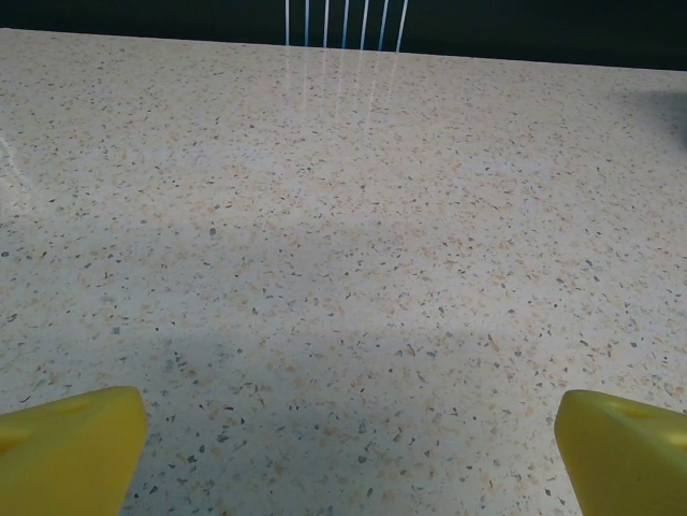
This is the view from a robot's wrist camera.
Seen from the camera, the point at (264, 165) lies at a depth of 11 in.
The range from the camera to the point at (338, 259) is 9 in.
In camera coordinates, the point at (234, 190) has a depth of 10 in.
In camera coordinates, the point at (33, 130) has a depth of 11 in.
